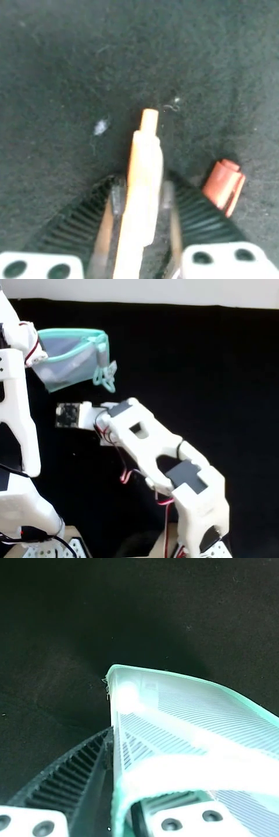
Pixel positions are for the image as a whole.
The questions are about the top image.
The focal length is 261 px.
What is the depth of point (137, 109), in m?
0.107
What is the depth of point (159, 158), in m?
0.115
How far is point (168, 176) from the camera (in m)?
0.118
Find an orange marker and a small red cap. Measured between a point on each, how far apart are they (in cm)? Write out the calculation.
Orange marker: pixel (142, 166), depth ≈ 11.5 cm
Small red cap: pixel (223, 186), depth ≈ 11.9 cm
Difference in the image plane ≈ 3.8 cm
Depth difference = 11.9 − 11.5 = 0.4 cm
Total distance = √(difference in the image plane² + depth difference²) = √(3.8² + 0.4²) = 3.8 cm
